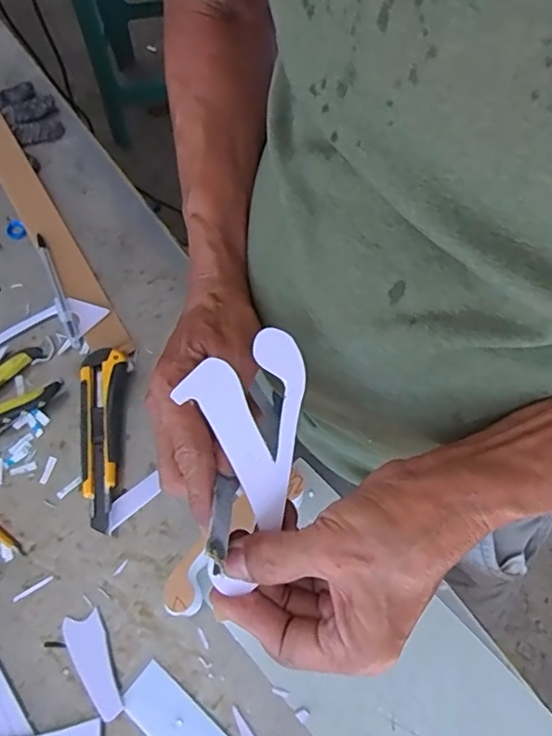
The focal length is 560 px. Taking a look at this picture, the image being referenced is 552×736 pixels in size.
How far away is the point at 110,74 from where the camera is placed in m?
1.552

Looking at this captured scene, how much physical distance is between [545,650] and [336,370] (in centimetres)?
106.3

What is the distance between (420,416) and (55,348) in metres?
0.395

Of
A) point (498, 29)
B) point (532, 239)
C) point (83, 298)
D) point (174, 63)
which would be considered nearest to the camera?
point (498, 29)

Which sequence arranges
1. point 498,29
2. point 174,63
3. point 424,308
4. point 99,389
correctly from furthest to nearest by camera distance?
point 99,389 → point 174,63 → point 424,308 → point 498,29

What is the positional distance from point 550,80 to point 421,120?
0.181 feet

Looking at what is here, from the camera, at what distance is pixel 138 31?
69.64 inches

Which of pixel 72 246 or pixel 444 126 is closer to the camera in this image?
pixel 444 126

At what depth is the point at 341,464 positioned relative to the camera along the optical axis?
1.510 ft

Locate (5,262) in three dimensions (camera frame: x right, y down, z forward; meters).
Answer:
(-0.292, -0.114, 0.606)

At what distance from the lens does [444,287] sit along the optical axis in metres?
0.268

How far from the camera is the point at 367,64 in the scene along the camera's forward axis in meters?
0.224

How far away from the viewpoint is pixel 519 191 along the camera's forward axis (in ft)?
0.757

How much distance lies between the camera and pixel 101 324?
0.559 m

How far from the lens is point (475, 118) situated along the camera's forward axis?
215 millimetres

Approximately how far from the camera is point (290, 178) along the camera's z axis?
0.985ft

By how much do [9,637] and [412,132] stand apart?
47.5 centimetres

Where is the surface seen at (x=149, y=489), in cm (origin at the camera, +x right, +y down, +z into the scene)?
(-11.2, 10.7, 49.5)

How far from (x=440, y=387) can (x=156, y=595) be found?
309mm

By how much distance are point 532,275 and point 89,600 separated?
1.362 ft

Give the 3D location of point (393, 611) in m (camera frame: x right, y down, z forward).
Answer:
(0.052, 0.108, 0.249)

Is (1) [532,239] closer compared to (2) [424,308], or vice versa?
(1) [532,239]

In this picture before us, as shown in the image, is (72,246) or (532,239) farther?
(72,246)
